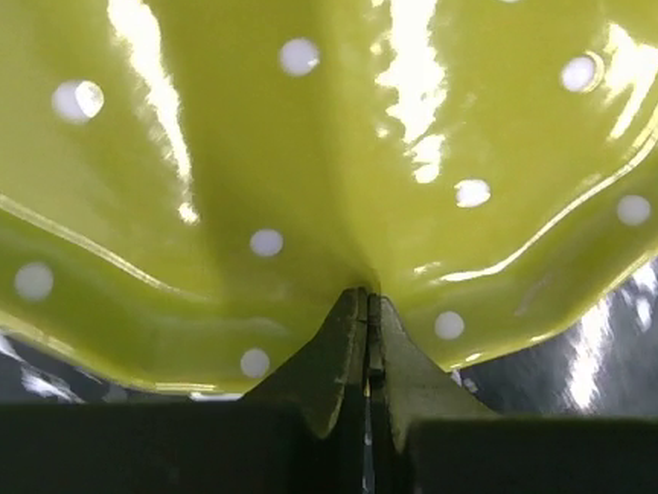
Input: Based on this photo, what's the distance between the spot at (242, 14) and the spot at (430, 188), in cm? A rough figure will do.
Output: ~6 cm
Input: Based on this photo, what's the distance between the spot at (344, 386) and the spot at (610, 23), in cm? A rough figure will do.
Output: ~10 cm
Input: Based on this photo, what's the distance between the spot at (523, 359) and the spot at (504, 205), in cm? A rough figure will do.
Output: ~7 cm
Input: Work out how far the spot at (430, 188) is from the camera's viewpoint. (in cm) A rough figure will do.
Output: 14 cm or so.
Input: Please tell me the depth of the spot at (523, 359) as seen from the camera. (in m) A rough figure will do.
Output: I'd estimate 0.19 m.
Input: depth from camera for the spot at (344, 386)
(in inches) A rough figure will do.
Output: About 3 in.
